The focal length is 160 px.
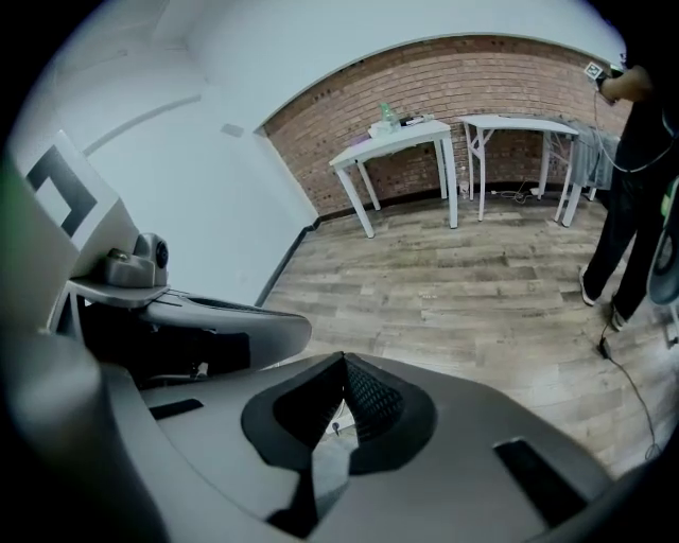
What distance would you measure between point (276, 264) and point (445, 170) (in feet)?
6.489

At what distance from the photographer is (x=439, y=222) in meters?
1.212

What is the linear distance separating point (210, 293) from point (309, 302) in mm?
877

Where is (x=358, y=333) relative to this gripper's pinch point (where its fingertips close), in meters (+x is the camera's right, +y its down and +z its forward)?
(0.088, 0.297, 0.833)

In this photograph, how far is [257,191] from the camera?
1490 mm

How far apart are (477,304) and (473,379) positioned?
1.275 feet

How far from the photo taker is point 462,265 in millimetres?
897

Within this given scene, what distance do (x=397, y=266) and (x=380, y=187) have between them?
0.980 m

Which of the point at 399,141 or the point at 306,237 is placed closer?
the point at 399,141

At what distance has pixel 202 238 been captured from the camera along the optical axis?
1.068 metres

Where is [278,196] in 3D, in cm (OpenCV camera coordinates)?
(-79.4, -95.4, 172.8)

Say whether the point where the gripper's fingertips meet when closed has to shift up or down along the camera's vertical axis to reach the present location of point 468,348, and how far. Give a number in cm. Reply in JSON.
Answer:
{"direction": "down", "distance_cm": 29.7}

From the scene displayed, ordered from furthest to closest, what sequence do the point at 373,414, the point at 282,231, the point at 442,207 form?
the point at 282,231
the point at 442,207
the point at 373,414

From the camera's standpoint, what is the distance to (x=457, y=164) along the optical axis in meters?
1.105

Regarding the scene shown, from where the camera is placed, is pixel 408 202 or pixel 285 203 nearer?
pixel 408 202

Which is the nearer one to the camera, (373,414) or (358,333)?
(373,414)

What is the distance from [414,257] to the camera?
3.658ft

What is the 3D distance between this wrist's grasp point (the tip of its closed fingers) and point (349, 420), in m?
0.825

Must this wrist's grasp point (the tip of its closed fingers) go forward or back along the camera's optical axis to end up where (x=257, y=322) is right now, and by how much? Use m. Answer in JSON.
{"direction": "back", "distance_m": 0.030}

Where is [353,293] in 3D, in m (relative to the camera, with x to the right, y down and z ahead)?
(0.067, 0.126, 1.153)

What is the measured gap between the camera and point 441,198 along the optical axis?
1385 millimetres

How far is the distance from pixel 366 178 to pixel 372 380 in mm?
1765

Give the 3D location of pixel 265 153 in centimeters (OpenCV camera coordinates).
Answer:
(-87.7, -136.8, 141.8)

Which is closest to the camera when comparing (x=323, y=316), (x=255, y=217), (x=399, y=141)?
(x=399, y=141)

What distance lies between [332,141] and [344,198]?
65.5 cm

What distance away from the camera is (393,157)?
1.276 metres

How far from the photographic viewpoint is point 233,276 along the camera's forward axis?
4.350ft
